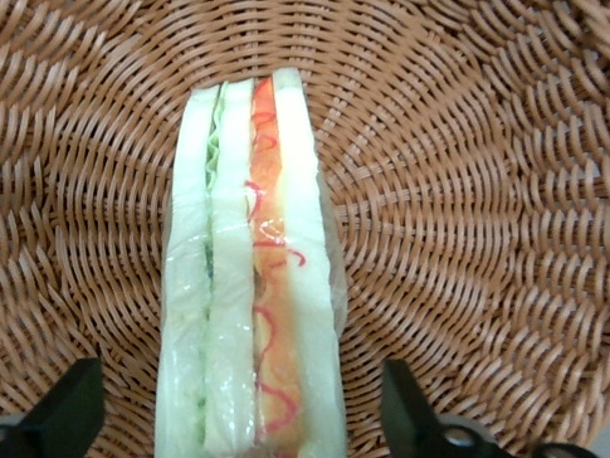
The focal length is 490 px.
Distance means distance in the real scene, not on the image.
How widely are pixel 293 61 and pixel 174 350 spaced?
137mm

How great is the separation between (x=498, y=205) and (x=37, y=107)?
0.207m

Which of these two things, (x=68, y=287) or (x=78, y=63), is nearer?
(x=78, y=63)

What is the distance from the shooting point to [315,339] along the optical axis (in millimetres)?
131

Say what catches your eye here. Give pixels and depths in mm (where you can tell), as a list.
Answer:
- round woven wicker basket [481, 194]: 219 mm
- film-wrapped triangular sandwich [250, 307]

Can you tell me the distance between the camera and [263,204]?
0.147 metres

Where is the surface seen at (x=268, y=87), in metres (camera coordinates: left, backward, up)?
(0.013, -0.176, 0.052)

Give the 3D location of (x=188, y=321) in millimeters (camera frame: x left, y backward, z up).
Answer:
(32, -133, -25)

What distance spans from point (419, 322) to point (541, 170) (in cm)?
8.6

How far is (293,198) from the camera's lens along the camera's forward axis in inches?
5.84

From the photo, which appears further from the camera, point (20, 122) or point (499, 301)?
point (499, 301)

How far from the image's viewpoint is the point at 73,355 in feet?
0.724

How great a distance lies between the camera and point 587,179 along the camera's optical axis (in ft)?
0.649

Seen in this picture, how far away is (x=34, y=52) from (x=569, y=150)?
22.0 cm

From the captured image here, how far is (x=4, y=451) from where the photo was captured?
0.101 m

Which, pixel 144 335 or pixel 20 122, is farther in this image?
pixel 144 335

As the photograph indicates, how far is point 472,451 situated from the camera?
104 mm

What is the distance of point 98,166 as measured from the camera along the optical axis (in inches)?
8.38
